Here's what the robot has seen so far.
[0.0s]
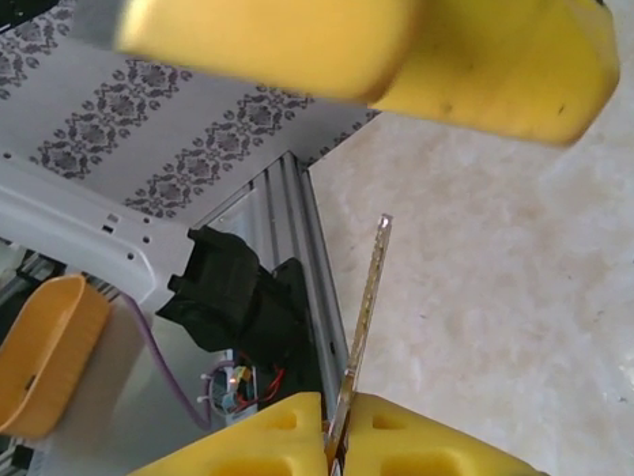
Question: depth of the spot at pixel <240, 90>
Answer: Roughly 697 mm.

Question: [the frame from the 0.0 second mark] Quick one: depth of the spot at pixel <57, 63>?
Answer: Roughly 639 mm from the viewpoint.

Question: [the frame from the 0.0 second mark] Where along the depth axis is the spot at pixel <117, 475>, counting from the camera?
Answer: Around 606 mm.

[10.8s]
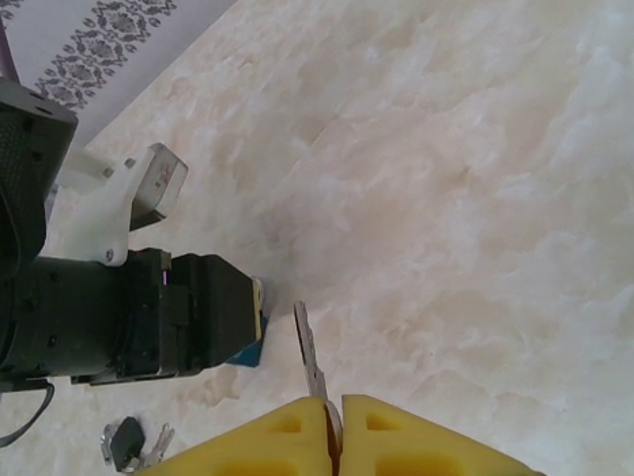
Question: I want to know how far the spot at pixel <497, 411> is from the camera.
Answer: About 230 mm.

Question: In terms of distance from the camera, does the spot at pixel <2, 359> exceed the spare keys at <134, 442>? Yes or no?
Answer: no

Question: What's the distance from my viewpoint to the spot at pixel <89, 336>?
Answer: About 248 mm.

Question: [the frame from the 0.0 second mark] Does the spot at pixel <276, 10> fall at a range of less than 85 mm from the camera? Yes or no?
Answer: yes

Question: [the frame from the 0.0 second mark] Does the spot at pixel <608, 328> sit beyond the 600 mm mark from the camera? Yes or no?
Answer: no

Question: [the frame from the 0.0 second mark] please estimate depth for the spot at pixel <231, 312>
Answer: It's roughly 446 mm from the lens.

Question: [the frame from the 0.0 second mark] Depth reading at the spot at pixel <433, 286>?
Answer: Depth: 459 mm.

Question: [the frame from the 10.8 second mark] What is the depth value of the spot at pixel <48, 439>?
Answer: It's roughly 569 mm from the lens.

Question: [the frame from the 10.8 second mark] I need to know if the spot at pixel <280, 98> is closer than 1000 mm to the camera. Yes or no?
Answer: yes

